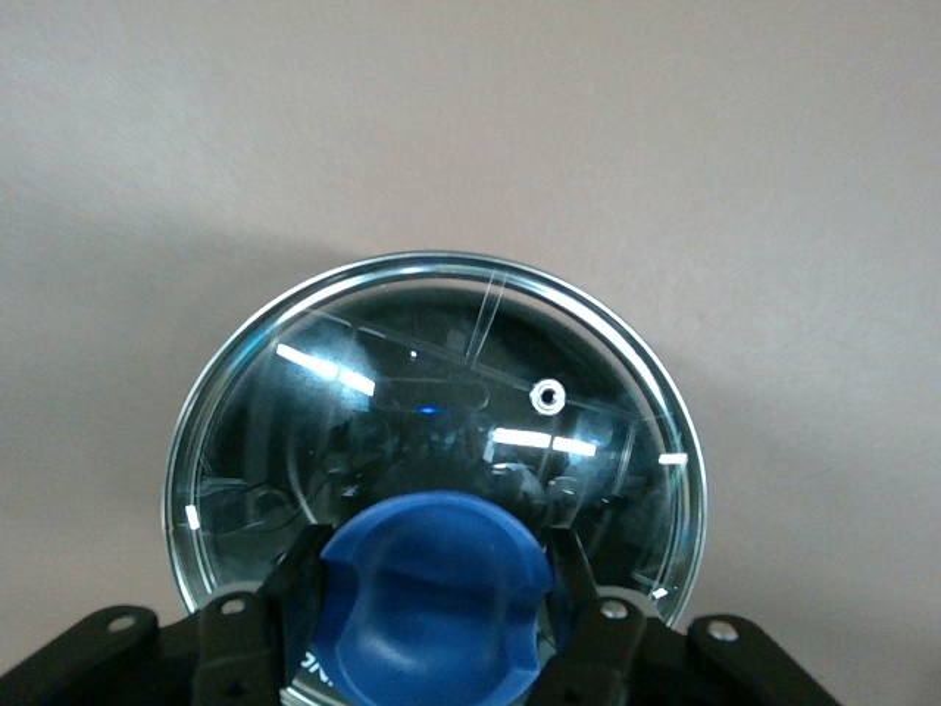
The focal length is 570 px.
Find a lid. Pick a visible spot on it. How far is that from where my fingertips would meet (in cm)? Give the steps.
Where the fingertips would meet: pixel (439, 574), depth ≈ 16.4 cm
Lid: pixel (416, 371), depth ≈ 18.0 cm
Ahead = object depth - fingertip depth = 18.0 - 16.4 = 1.6 cm
Right of the fingertips ≈ -0.8 cm
Down from the fingertips ≈ -5.8 cm
Distance = √(ahead² + right² + down²) = √(1.6² + (-0.8)² + (-5.8)²) = 6.1 cm
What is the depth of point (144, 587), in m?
0.291
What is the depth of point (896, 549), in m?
0.301
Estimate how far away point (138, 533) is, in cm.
28.7
